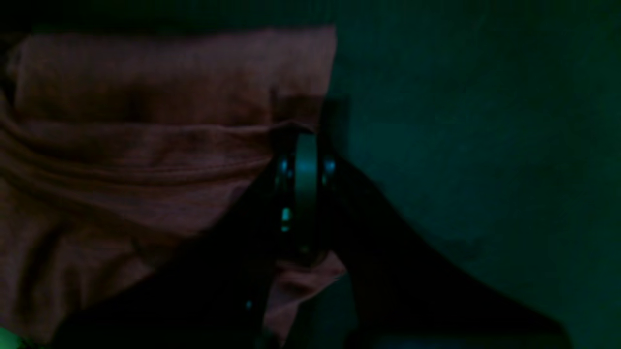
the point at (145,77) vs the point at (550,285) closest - The point at (145,77).
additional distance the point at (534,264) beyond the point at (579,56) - 3.6 centimetres.
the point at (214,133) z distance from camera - 12.1 centimetres.
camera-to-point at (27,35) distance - 12.7 centimetres.
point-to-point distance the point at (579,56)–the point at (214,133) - 16.3 centimetres.
